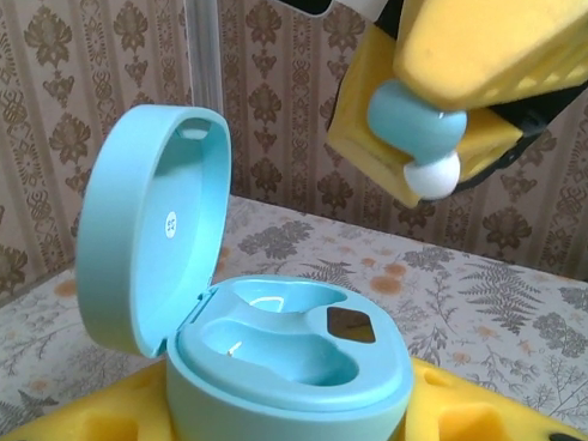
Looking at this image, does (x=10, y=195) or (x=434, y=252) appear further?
(x=434, y=252)

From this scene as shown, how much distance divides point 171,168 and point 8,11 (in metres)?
0.59

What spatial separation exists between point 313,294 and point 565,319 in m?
0.56

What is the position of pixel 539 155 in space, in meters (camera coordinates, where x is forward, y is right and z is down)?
(0.645, 0.336, -0.089)

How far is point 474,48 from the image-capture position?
0.296 feet

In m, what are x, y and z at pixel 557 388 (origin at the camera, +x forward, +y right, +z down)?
(0.465, 0.259, 0.165)

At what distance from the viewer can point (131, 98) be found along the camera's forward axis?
2.369 feet

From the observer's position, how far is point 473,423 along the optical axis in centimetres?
7.0

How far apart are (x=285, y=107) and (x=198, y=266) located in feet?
2.40

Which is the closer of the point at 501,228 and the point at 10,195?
the point at 10,195

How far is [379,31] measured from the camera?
0.472 ft

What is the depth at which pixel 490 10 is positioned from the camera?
0.09m

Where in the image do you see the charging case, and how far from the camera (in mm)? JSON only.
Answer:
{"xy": [286, 406], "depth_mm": 58}

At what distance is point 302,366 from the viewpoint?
2.95 inches

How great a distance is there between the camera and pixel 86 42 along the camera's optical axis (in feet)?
2.06

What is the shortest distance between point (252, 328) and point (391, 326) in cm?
2.6

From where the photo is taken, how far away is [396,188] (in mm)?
113

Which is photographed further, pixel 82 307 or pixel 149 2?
pixel 149 2
